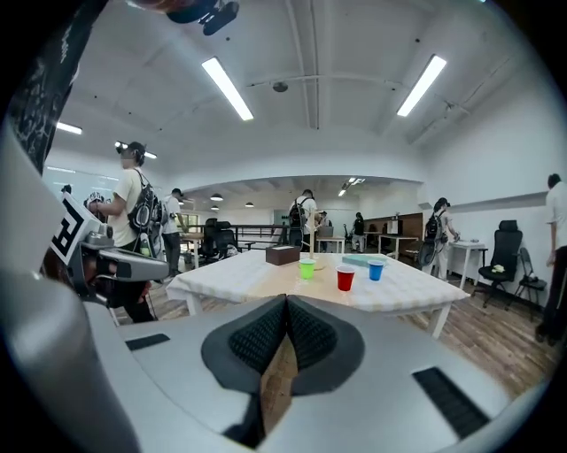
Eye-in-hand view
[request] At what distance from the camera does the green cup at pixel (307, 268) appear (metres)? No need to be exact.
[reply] 0.6 m
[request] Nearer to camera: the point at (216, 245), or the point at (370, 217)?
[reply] The point at (216, 245)
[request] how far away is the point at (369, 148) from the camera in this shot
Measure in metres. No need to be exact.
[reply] 2.6 m
